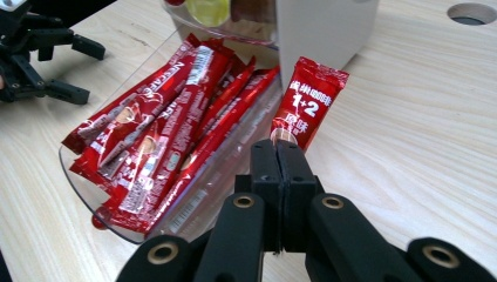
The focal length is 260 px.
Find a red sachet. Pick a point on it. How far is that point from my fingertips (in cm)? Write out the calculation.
Where the fingertips would meet: at (268, 160), depth ≈ 11.2 cm
Red sachet: at (318, 81), depth ≈ 11.7 cm
Ahead = object depth - fingertip depth = 11.7 - 11.2 = 0.5 cm
Right of the fingertips ≈ 2.3 cm
Down from the fingertips ≈ -3.6 cm
Distance = √(ahead² + right² + down²) = √(0.5² + 2.3² + (-3.6)²) = 4.3 cm
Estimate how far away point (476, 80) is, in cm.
24.7
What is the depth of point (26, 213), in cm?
24.5
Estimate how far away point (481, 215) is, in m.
0.18
